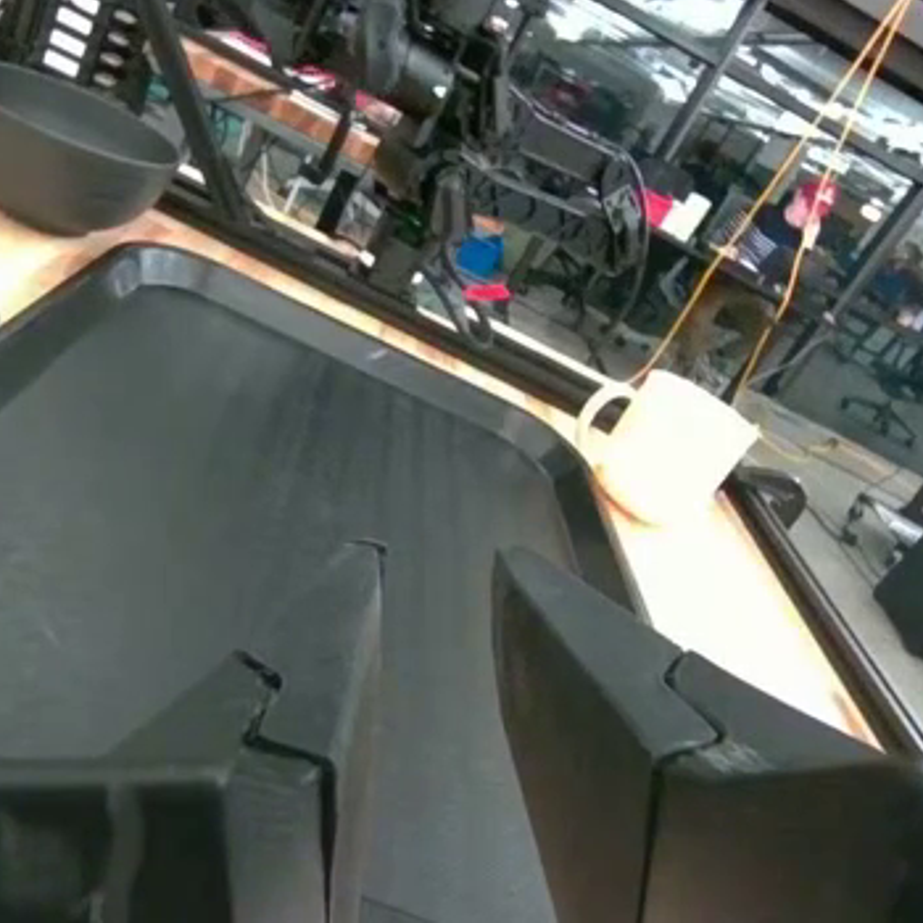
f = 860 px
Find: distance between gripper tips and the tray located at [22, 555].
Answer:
Around 9.5 in to the tray.
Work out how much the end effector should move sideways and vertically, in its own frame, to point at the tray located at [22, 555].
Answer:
It's 5.3 in to the left and 3.5 in down.
